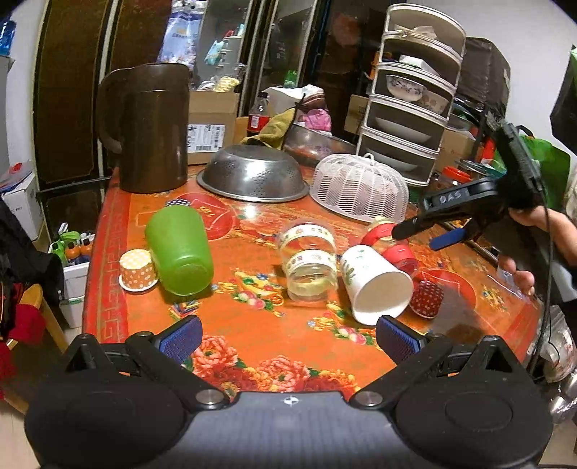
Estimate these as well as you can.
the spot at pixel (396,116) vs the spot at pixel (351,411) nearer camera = the spot at pixel (351,411)
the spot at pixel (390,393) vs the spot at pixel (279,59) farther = the spot at pixel (279,59)
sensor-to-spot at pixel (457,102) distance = 83.6 cm
